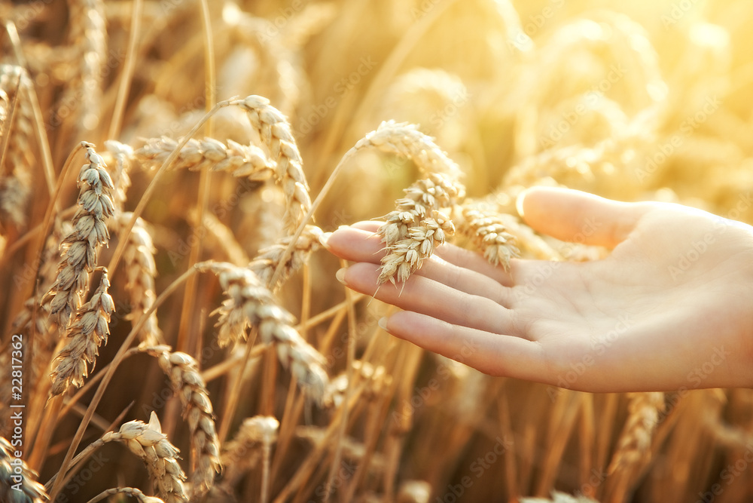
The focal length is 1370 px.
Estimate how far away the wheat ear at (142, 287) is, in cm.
48.9
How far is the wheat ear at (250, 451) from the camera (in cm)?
52.1
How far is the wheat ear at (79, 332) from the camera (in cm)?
44.6
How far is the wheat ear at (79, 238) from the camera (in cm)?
44.2
